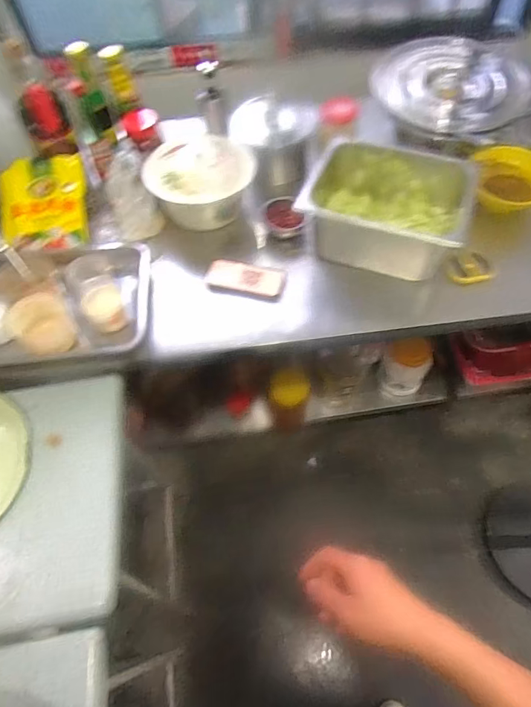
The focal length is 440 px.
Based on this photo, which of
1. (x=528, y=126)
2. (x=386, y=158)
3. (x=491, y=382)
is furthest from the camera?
(x=491, y=382)

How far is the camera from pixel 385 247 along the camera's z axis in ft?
2.903

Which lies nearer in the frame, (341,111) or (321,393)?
(341,111)

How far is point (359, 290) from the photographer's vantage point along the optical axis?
1002 mm

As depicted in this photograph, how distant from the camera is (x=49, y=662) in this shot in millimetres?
580

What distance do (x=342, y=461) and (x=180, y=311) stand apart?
31.25 inches

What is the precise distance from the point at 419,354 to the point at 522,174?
53.2 centimetres

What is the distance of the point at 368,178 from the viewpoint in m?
0.975

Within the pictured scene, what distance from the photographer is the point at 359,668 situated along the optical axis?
3.687 ft

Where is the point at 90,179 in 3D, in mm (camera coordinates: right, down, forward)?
(-428, -427, 1110)

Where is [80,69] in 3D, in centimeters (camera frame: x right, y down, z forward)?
(-40.0, -61.8, 98.7)

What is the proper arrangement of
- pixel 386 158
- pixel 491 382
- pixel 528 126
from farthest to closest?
pixel 491 382
pixel 528 126
pixel 386 158

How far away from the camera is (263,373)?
4.308ft

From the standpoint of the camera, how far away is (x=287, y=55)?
1306 millimetres

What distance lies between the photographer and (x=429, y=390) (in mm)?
1407

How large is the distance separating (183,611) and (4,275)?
915 millimetres

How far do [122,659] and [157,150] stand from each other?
4.192 feet

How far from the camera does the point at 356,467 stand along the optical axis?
1418 mm

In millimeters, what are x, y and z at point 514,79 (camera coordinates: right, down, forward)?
(580, -635, 1021)

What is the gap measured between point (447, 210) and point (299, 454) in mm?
846

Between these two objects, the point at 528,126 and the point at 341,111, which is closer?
the point at 341,111

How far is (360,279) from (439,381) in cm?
59.1

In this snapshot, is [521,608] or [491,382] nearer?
[521,608]
